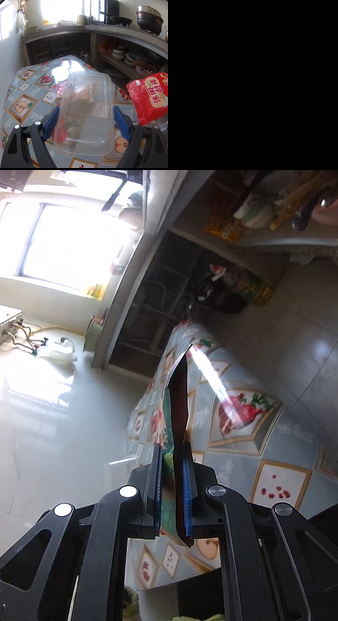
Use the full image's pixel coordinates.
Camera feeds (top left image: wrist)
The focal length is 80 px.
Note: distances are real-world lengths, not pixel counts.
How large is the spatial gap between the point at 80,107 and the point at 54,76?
1.222 ft

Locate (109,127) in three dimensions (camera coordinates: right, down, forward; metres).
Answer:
(0.033, 0.055, 0.087)

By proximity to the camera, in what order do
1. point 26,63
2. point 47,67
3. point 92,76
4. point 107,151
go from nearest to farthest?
1. point 107,151
2. point 92,76
3. point 47,67
4. point 26,63

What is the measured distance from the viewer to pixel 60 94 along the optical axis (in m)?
0.27

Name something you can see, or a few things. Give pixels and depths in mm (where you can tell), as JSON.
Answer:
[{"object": "clear plastic food container", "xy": [85, 111]}, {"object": "red snack bag", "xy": [155, 98]}, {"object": "stone counter", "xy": [98, 28], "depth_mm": 746}, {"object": "crumpled clear wrapper", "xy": [58, 90]}, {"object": "fruit-patterned table", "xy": [24, 90], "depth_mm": 339}]

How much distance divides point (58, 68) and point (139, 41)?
650 millimetres

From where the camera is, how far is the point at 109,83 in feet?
0.44

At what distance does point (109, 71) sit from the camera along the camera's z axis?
50.99 inches

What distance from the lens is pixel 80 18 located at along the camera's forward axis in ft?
3.98

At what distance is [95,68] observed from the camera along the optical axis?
4.182ft

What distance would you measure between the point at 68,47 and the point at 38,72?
1.09 meters

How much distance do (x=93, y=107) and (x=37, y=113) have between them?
246 millimetres

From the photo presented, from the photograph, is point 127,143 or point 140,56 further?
point 140,56

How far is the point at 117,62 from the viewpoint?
846mm

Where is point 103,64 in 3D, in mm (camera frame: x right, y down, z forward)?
(338, -329, 1299)

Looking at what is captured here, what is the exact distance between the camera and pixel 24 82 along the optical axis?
0.39 m

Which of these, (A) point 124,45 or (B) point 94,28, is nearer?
(B) point 94,28

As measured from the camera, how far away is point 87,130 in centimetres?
8.7
